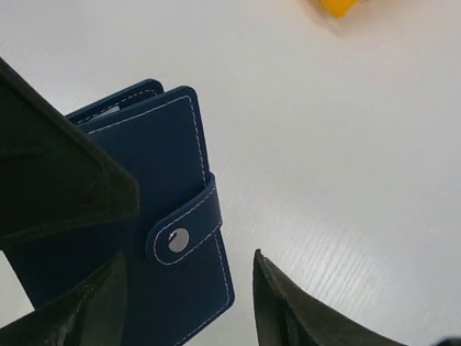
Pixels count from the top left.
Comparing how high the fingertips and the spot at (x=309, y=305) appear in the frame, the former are higher.
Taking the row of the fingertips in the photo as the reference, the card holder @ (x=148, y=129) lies above it.
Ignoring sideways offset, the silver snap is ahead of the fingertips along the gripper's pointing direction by 1.5 cm.
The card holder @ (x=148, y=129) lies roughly 4.9 cm from the fingertips.
